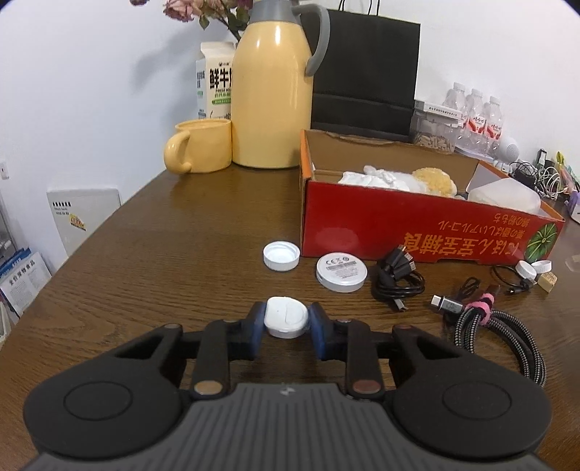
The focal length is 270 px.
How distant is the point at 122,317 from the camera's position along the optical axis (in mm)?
164

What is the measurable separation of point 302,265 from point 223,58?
42.3 cm

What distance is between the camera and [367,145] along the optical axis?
0.39m

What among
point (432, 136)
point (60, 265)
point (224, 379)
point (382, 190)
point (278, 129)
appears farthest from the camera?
point (60, 265)

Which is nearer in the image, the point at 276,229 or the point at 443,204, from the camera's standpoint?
the point at 443,204

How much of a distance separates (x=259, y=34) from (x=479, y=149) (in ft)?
1.97

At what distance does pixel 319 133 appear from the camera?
0.38 meters

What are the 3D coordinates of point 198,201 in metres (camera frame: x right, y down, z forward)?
(-0.111, -0.050, 0.323)

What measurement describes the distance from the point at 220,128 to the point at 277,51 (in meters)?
0.15

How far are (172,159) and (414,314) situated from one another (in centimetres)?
35.6

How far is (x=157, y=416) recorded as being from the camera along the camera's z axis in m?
0.04

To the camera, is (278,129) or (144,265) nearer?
(144,265)

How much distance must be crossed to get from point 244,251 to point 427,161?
0.34 meters

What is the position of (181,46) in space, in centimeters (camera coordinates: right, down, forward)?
(-27.2, -50.1, 51.8)

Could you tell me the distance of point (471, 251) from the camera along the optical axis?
0.732 feet

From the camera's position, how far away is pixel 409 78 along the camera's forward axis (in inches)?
17.39

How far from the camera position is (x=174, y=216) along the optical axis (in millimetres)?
292

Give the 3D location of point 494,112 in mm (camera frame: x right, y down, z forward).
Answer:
(558, -351, 511)

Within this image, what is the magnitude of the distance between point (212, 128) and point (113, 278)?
0.906ft

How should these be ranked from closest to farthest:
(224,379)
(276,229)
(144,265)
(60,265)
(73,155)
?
(224,379) → (144,265) → (276,229) → (73,155) → (60,265)

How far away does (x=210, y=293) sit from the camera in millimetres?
194

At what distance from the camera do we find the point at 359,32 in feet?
1.36
